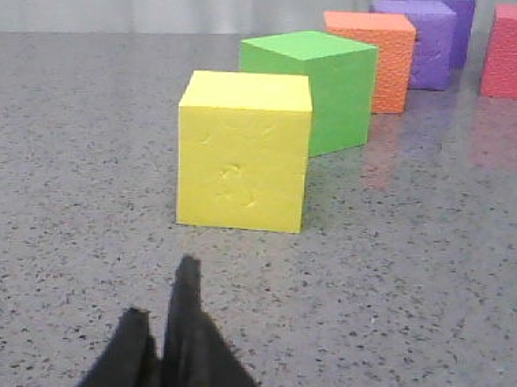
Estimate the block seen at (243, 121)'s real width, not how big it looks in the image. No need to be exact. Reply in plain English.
That'd be about 6 cm.
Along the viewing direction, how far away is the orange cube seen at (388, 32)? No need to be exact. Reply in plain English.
Around 46 cm.
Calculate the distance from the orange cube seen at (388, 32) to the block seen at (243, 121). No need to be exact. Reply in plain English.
About 21 cm, straight-line.
